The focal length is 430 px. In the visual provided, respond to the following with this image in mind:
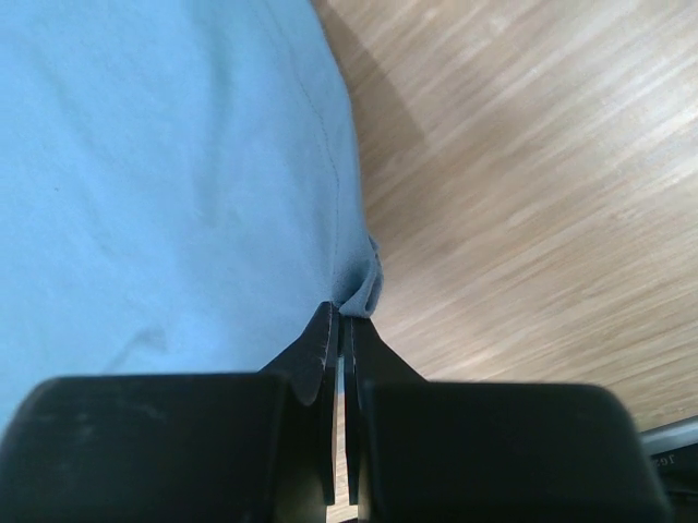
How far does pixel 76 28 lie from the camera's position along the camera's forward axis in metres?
0.22

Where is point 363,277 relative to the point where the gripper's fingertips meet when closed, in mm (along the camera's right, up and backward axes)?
(8, 12, -9)

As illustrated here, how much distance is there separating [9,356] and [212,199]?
0.26 metres

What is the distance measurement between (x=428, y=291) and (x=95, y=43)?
0.695 ft

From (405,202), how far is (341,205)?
0.03 meters

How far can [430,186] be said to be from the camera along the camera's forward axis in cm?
19.1

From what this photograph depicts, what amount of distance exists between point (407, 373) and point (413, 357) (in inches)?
5.71

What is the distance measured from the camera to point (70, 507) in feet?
0.09

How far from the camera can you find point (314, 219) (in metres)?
0.21

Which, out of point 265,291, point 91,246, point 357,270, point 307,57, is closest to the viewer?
point 357,270

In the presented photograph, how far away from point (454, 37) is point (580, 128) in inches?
2.39

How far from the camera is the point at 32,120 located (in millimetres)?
249

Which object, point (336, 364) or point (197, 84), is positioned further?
point (197, 84)

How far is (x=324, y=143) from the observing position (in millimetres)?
198

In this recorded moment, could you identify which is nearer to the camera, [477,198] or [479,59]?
[479,59]

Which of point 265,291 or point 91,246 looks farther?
point 91,246

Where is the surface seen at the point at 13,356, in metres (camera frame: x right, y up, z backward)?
(-0.276, -0.079, -0.346)

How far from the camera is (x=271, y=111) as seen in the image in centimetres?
20.0

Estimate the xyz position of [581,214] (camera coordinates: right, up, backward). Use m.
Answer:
(0.096, 0.019, -0.176)

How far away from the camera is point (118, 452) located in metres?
0.03

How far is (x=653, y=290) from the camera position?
0.18 m

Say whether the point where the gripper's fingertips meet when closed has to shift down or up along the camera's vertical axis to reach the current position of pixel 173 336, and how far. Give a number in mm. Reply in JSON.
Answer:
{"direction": "down", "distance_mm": 31}

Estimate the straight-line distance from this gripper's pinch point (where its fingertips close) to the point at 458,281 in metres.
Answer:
0.08

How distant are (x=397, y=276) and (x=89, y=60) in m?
0.20

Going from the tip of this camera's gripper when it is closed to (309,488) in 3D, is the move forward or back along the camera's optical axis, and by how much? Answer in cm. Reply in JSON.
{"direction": "back", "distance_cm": 8.7}

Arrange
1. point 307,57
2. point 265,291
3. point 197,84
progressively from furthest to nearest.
1. point 265,291
2. point 197,84
3. point 307,57

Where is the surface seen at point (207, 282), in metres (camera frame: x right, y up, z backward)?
(-0.085, -0.013, -0.253)
